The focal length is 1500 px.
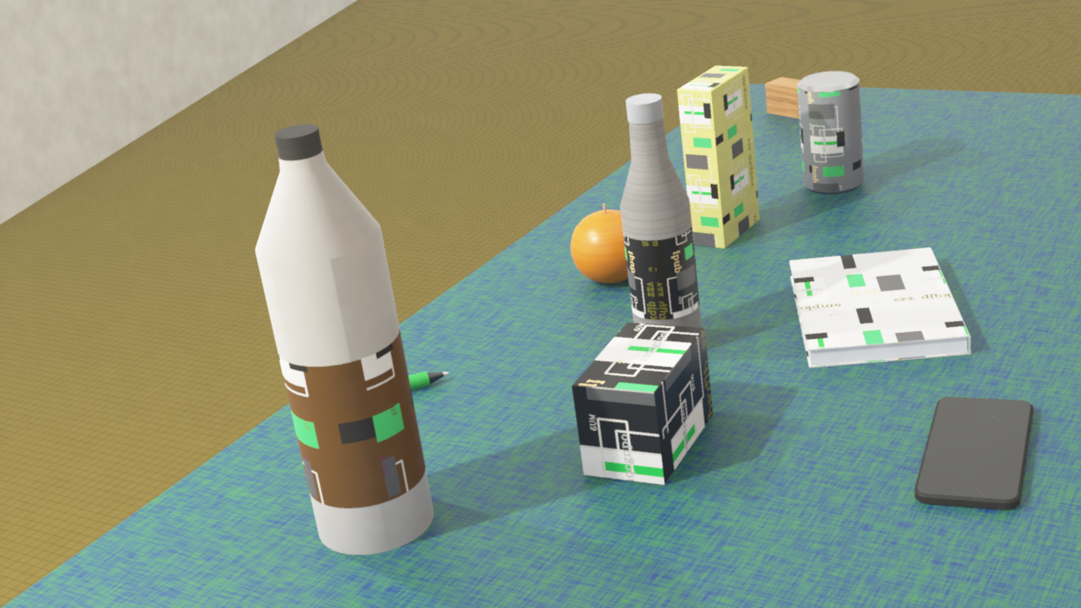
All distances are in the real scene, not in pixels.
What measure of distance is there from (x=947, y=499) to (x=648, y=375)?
233mm

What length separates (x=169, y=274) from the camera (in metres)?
3.560

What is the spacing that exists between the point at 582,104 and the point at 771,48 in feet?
2.293

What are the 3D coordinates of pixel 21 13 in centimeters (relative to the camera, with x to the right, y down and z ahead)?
(-144.7, -81.0, 417.0)

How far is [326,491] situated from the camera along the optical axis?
1080 mm

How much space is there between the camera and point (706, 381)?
119.9 cm

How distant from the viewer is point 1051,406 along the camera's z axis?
1160mm

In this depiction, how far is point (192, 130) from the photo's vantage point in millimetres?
4706

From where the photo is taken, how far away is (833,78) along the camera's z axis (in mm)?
1614

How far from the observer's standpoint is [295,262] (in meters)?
1.003

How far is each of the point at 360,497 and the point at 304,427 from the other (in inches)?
2.55

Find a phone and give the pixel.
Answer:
(975, 454)

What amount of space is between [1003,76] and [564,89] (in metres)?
1.287

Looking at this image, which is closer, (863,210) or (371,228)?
(371,228)

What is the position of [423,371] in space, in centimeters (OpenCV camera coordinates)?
(-10.7, 6.2, 136.4)

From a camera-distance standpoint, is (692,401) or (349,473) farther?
(692,401)

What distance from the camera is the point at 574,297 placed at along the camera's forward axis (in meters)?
1.473

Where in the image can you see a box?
(643, 402)

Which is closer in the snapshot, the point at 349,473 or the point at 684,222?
the point at 349,473
